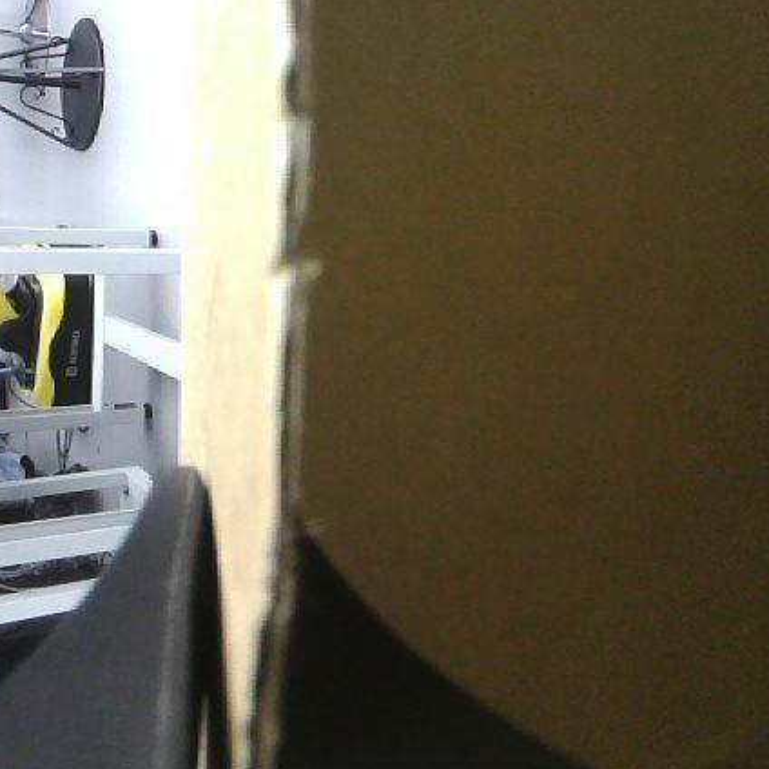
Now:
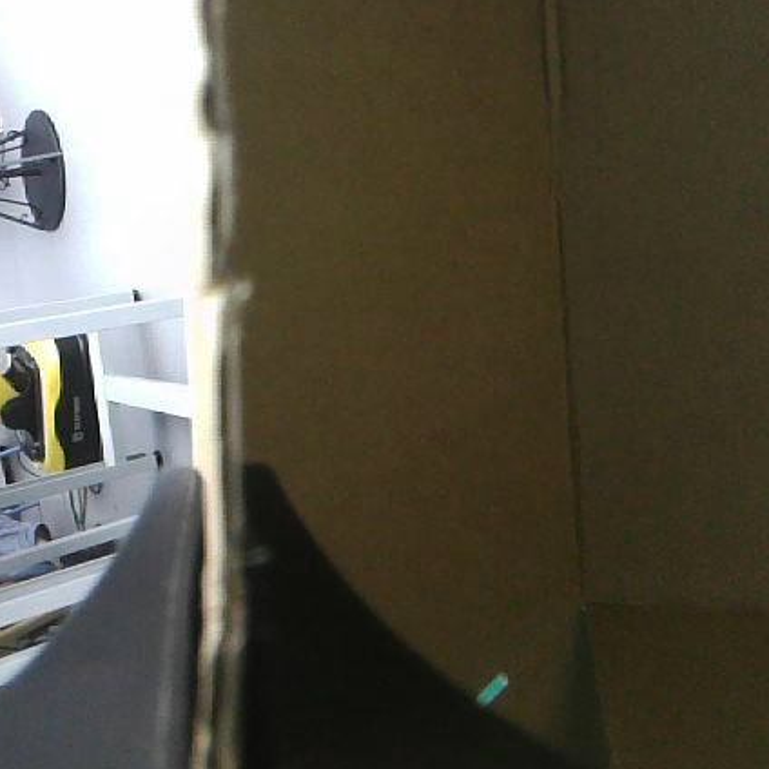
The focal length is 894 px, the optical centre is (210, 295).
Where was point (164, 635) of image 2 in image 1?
on the gripper
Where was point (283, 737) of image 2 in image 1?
on the gripper
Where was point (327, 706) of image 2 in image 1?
on the gripper
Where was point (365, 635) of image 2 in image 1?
on the gripper
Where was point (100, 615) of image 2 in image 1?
on the gripper
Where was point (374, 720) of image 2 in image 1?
on the gripper
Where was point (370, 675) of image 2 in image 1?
on the gripper
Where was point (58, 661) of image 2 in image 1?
on the gripper
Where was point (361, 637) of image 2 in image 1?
on the gripper
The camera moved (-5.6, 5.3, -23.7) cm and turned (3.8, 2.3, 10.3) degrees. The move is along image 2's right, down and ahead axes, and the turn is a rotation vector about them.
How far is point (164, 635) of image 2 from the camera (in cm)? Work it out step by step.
Same point in image 1: it moves with the camera, so can't triangulate
Depth by eye: about 7.8 cm
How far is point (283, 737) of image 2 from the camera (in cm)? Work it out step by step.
Same point in image 1: it moves with the camera, so can't triangulate
Depth by eye: about 6.2 cm
